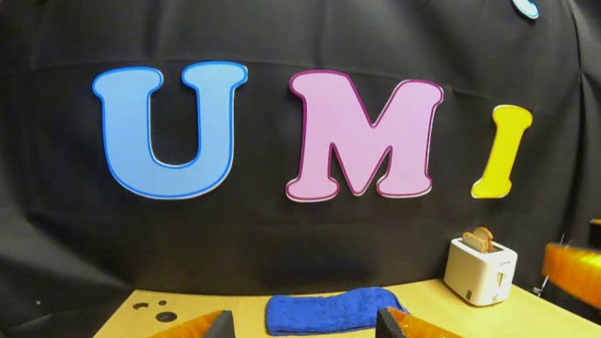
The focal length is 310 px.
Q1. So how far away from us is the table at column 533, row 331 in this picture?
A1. 46.6cm.

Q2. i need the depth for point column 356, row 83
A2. 62.7cm.

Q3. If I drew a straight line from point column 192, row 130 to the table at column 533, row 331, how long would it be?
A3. 96.4cm.

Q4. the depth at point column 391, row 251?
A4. 70.7cm.

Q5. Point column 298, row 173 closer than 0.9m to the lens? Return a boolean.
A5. True

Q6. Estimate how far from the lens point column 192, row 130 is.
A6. 58.8cm.

